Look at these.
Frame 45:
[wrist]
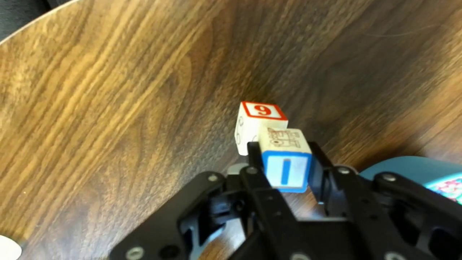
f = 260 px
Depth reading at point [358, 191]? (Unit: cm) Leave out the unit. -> 10.3
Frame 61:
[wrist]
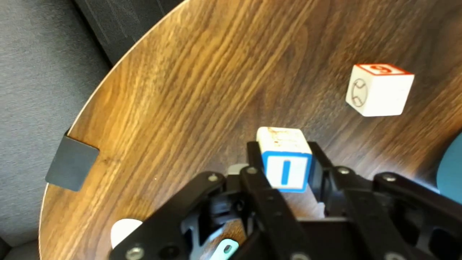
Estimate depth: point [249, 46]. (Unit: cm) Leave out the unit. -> 18.9
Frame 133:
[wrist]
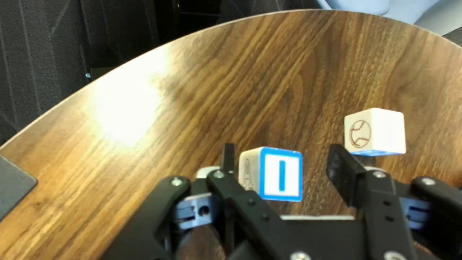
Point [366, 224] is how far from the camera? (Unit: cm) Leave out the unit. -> 8.9
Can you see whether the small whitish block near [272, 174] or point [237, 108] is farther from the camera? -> point [237, 108]
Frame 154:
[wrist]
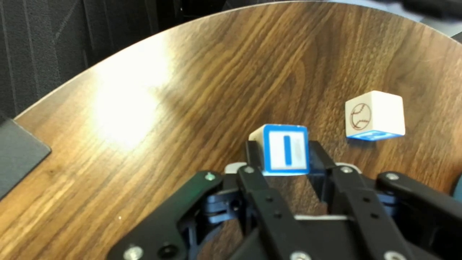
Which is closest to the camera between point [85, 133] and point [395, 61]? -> point [85, 133]
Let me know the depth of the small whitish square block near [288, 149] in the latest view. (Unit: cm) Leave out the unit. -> 16.0
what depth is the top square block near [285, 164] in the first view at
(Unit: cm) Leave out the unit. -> 15.2
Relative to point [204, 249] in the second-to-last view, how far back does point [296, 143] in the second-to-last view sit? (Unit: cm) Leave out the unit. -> 3.4
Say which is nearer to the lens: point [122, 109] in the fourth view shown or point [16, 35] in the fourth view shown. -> point [122, 109] in the fourth view shown
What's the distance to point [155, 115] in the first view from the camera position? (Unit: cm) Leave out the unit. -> 19.9
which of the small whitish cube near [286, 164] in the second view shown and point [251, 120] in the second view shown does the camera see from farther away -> point [251, 120] in the second view shown
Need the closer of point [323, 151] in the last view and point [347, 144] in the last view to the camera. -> point [323, 151] in the last view
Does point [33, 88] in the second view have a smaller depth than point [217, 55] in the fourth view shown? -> No.
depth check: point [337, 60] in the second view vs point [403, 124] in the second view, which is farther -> point [403, 124] in the second view
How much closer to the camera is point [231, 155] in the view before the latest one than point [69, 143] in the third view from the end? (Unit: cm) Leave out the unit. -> 6.2
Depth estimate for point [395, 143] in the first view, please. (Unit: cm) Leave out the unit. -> 24.6
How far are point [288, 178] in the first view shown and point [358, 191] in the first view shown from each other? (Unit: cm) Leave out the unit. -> 5.6
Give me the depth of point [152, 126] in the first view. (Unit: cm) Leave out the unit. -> 20.3
